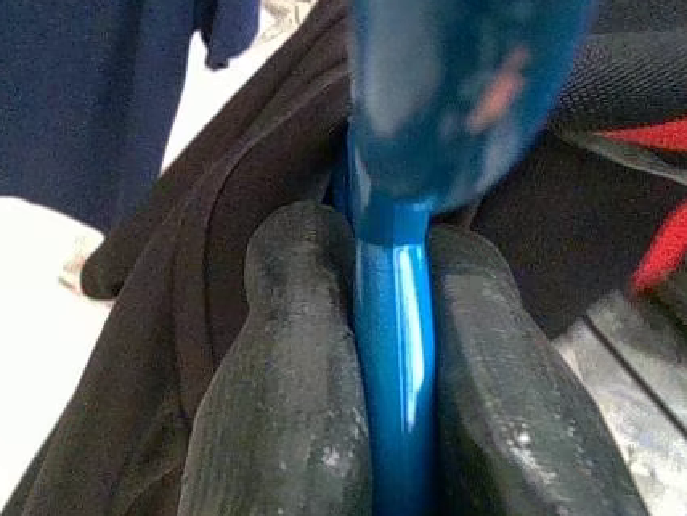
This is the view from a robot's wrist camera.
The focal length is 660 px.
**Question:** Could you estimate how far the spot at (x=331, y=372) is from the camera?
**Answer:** Estimated at 5.9 cm.

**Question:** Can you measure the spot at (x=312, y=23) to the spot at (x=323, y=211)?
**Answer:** Just about 7.0 cm.

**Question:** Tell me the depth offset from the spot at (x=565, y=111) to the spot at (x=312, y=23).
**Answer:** 4.6 cm.

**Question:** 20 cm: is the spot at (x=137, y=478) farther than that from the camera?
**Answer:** no

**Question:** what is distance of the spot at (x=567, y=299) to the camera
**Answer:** It's about 12.7 cm away.

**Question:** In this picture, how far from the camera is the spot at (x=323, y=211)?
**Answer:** That's 8.5 cm.

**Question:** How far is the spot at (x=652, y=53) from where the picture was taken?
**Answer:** 8.9 cm, roughly.

